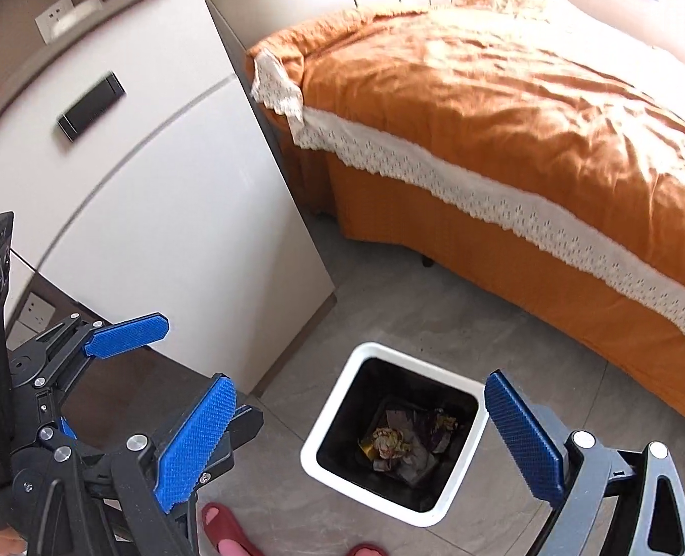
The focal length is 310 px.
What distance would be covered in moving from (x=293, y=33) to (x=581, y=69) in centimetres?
57.3

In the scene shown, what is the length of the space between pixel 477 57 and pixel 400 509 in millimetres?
716

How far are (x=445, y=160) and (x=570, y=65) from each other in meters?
0.410

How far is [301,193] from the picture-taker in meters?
0.805

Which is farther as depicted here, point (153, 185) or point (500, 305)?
point (500, 305)

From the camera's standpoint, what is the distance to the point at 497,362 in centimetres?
63.6

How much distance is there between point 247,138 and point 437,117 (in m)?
0.257

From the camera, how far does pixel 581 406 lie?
51.8cm

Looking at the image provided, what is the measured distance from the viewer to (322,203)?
0.811 metres

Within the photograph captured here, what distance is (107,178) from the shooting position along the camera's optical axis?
246 millimetres

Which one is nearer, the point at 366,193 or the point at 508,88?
the point at 508,88

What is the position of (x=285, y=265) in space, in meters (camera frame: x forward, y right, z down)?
(0.557, -0.104, -0.022)

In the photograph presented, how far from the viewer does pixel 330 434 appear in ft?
1.297

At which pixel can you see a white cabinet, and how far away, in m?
[158, 202], 0.313 m

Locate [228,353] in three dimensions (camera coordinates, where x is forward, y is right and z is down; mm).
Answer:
(534, -212, 137)

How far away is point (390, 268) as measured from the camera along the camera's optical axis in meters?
0.834

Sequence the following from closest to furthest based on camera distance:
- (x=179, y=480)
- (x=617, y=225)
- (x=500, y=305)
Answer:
1. (x=179, y=480)
2. (x=617, y=225)
3. (x=500, y=305)

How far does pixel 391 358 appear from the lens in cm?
41.3
